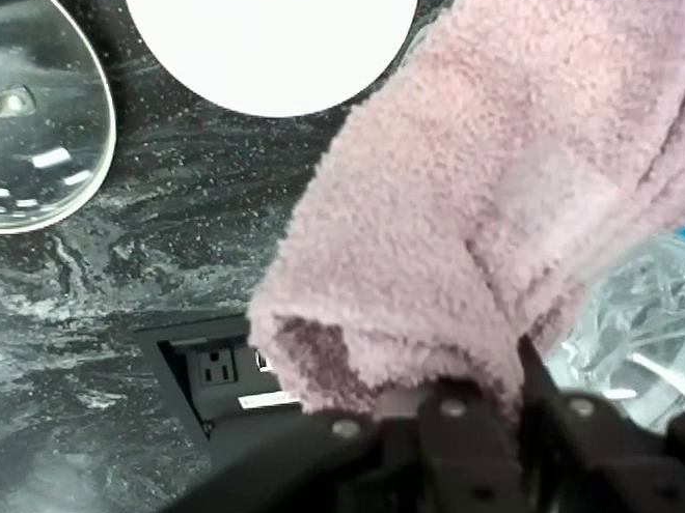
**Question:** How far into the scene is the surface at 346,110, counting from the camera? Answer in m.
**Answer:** about 0.399m

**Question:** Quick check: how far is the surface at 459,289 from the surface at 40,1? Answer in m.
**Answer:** about 0.303m

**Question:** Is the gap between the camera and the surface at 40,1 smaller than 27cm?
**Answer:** no

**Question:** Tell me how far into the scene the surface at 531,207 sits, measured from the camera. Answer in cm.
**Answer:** about 15.7cm

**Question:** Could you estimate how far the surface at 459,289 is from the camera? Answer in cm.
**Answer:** about 14.3cm

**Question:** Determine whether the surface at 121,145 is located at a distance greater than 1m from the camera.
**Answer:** no

